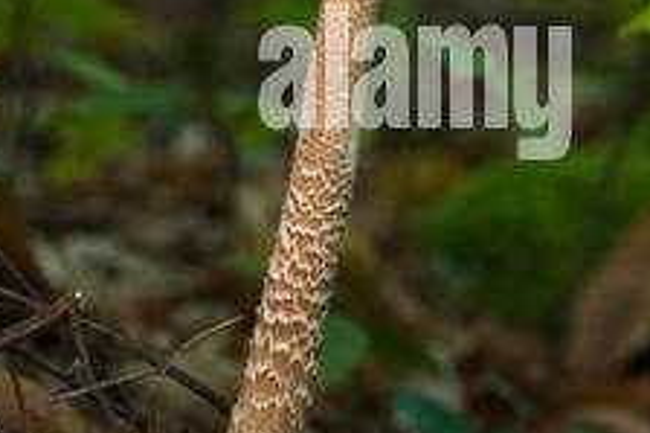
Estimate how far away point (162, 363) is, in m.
0.480
